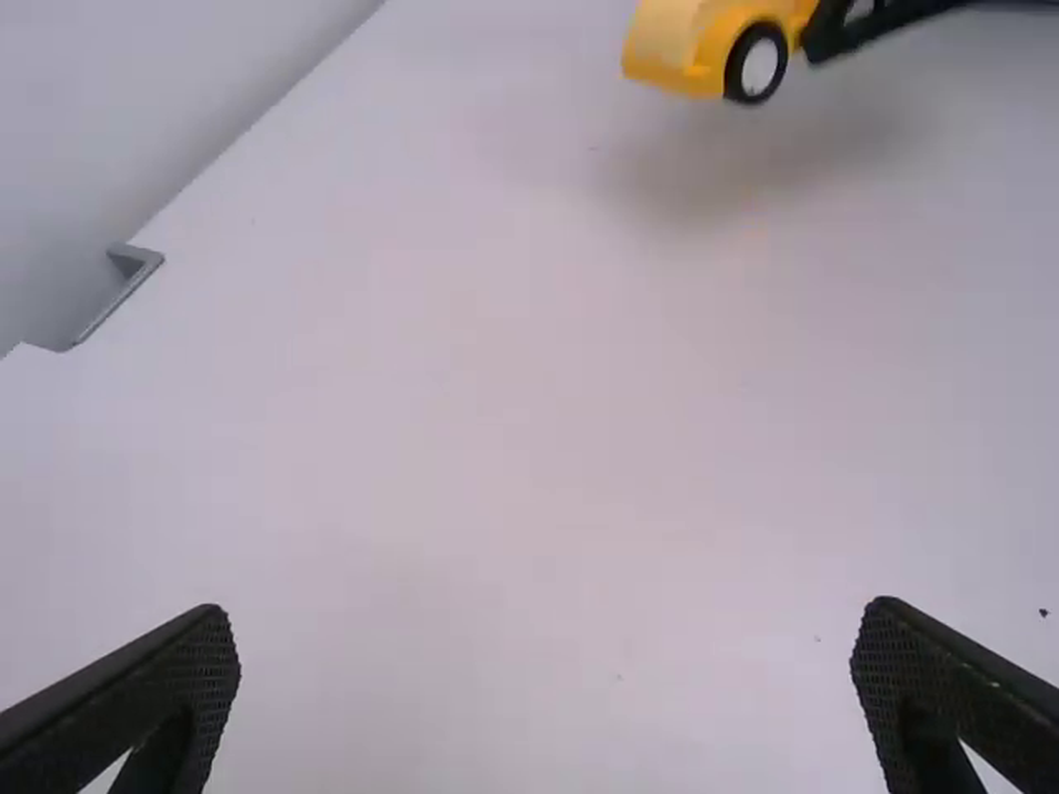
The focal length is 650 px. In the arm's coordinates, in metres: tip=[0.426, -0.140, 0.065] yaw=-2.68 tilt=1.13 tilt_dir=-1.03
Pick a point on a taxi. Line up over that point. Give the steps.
Taxi: pixel (704, 40)
Spot straight below the gripper: (604, 759)
Error right in the picture ≈ 0.053 m
Error up in the picture ≈ 0.199 m
Picture right, in the arm's axes = (cos(yaw), sin(yaw)) = (cos(-2.68), sin(-2.68)) = (-0.895, -0.445)
Picture up, in the arm's axes = (-sin(yaw), cos(yaw)) = (0.445, -0.895)
Move = error right × picture right + error up × picture up = 0.053 × (-0.895, -0.445) + 0.199 × (0.445, -0.895) = (0.041, -0.202) m
Goal = tip + move = (0.426, -0.140) + (0.041, -0.202) = (0.467, -0.342) m
Length of the move = √(0.041² + (-0.202)²) = 0.206 m
Already lined up (within 0.02 m)? 0.206 ≥ 0.02, so no
